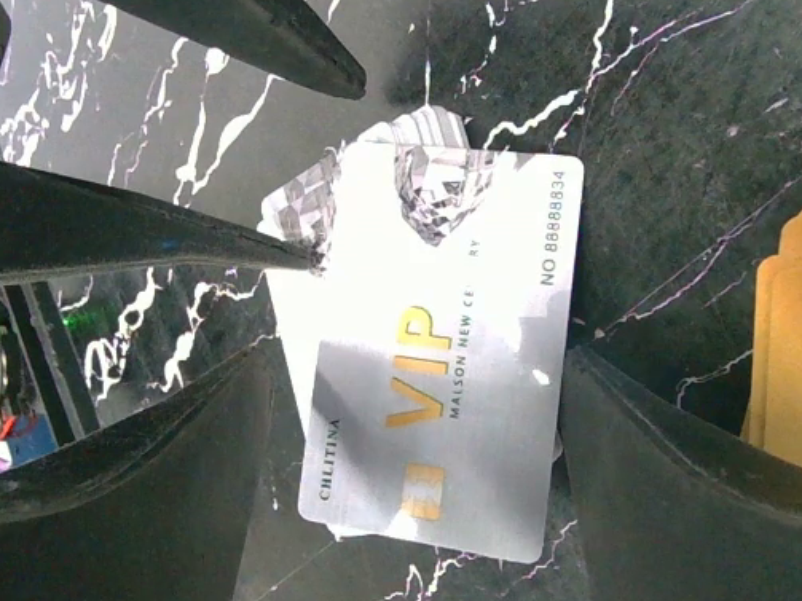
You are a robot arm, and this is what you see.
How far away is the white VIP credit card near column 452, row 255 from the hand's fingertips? around 24 mm
